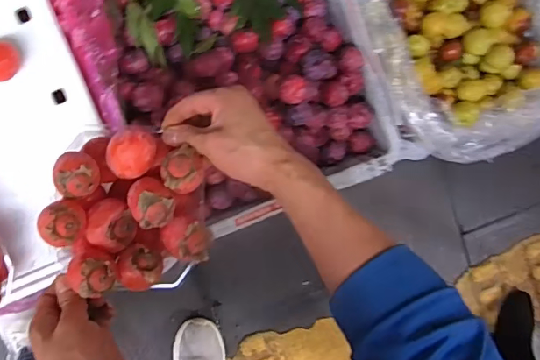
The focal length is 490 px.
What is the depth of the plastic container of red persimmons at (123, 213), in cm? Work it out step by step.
Endpoints: (37, 228), (207, 228)
Physical span ≈ 15.7 cm
Span in the image = 207 - 37 = 170 px
Depth = focal length * physical span / span in the image = 490 * 15.7 / 170 = 45.3 cm
